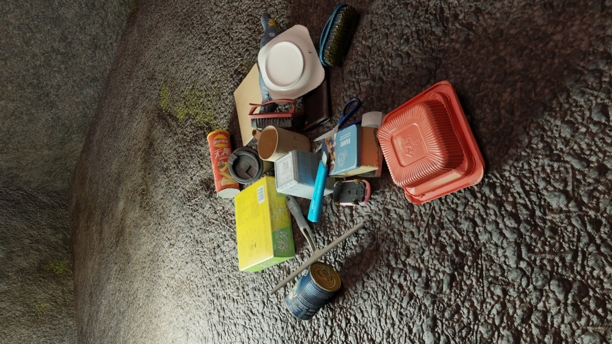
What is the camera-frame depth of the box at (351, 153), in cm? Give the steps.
Edges: (321, 149), (379, 149)
Physical span parallel to the image plane: about 11.5 cm
Span in pixels = 379 - 321 = 58 px
Focal length: about 440 px
Depth = focal length * physical span / span in pixels = 440 * 11.5 / 58 = 87.2 cm
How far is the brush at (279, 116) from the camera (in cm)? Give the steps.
Edges: (248, 114), (303, 112)
Physical span parallel to the image plane: about 13.8 cm
Span in pixels = sqrt((303 - 248)^2 + (114 - 112)^2) = 55 px
Depth = focal length * physical span / span in pixels = 440 * 13.8 / 55 = 110.4 cm
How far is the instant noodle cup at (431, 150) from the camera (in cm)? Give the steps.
Edges: (411, 98), (450, 193)
Physical span parallel to the image plane: about 17.8 cm
Span in pixels = sqrt((450 - 411)^2 + (193 - 98)^2) = 103 px
Depth = focal length * physical span / span in pixels = 440 * 17.8 / 103 = 76.0 cm
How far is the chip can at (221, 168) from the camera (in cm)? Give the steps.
Edges: (217, 129), (229, 198)
Physical span parallel to the image plane: about 21.3 cm
Span in pixels = sqrt((229 - 217)^2 + (198 - 129)^2) = 70 px
Depth = focal length * physical span / span in pixels = 440 * 21.3 / 70 = 133.9 cm
